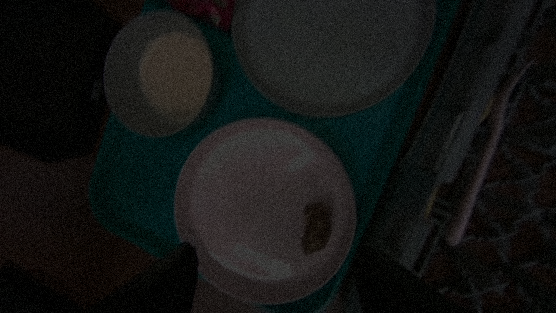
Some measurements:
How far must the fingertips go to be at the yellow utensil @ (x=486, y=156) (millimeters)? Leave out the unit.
198
